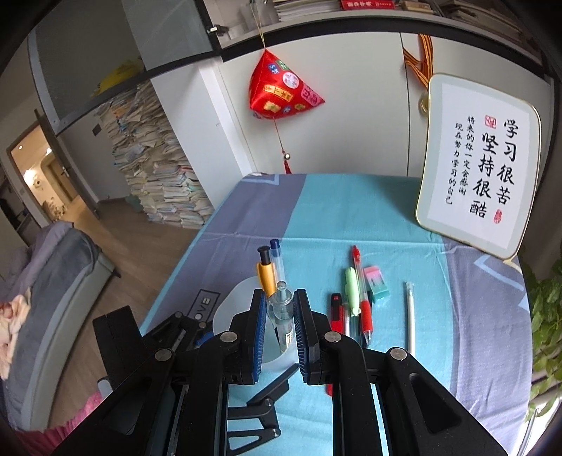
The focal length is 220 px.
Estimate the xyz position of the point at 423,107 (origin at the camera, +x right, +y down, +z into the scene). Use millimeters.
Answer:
(360, -330, 373)

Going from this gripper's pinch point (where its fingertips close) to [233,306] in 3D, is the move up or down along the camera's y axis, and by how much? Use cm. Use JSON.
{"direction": "down", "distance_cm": 1.9}

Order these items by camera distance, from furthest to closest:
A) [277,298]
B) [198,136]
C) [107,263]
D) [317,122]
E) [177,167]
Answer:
1. [107,263]
2. [177,167]
3. [198,136]
4. [317,122]
5. [277,298]

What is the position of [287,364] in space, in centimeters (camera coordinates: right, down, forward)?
(0.7, 10.6, 16.2)

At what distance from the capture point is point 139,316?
0.950m

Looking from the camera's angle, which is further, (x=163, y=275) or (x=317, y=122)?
(x=163, y=275)

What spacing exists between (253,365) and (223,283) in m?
0.252

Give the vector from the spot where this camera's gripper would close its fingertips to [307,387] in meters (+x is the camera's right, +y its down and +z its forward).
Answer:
(0.028, 0.118, 0.056)

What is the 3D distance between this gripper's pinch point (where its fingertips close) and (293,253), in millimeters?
188

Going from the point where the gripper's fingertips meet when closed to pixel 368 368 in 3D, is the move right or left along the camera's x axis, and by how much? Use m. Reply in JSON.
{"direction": "right", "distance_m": 0.032}

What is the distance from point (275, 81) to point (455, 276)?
19.91 inches

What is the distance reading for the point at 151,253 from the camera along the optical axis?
4.202 ft

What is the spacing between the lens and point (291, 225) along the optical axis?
357 millimetres

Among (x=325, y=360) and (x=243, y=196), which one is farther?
(x=243, y=196)

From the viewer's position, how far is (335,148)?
1.894 ft

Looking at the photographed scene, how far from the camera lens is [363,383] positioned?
0.169 feet

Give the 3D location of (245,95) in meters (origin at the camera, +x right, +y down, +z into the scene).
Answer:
(-0.102, -0.431, 0.538)

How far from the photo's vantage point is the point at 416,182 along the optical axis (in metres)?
0.349

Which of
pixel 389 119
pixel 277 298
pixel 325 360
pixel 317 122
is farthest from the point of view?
pixel 317 122

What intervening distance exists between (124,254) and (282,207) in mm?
1578

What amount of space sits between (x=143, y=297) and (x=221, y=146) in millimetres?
946

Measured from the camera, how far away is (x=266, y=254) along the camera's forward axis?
6.14 inches

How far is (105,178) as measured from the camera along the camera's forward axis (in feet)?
6.716

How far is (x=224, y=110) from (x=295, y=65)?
0.267 meters

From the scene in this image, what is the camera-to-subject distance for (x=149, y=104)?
2.215 ft

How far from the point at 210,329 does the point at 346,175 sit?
1.237 ft

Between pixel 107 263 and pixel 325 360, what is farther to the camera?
pixel 107 263
